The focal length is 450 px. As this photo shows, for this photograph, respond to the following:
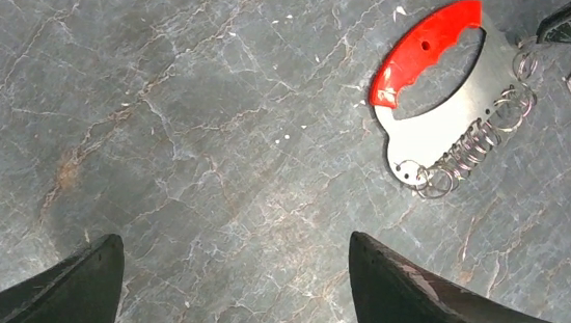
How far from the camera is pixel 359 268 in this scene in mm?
137

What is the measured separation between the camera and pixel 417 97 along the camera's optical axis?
0.331 metres

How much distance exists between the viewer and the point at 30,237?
231mm

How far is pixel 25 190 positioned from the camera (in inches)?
9.08

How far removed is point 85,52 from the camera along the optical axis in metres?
0.246

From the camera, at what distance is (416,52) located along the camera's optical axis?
12.90 inches

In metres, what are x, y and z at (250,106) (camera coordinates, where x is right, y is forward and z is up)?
(-0.022, 0.282, 0.034)

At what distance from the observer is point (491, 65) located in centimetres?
35.6

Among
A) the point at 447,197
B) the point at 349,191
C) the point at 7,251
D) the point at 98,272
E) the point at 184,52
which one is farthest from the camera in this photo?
the point at 447,197

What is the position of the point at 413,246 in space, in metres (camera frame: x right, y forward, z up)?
(0.090, 0.325, -0.061)

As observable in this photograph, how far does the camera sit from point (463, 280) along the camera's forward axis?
0.341 metres

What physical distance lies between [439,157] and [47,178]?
26.2 centimetres

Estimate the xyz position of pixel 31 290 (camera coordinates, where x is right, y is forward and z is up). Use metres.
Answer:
(-0.055, 0.090, -0.028)

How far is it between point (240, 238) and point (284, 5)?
0.495 ft

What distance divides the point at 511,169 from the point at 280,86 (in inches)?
7.75

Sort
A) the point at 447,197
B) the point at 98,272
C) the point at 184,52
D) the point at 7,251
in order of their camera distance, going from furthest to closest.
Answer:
the point at 447,197 → the point at 184,52 → the point at 7,251 → the point at 98,272

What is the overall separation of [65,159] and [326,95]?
167 millimetres

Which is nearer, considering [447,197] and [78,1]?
[78,1]

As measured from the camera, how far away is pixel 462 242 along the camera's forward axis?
0.342 metres

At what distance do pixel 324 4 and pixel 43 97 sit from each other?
0.185 m

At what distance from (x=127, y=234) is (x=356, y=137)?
0.531 ft

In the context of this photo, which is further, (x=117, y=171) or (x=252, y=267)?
(x=252, y=267)

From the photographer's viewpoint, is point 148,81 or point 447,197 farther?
point 447,197
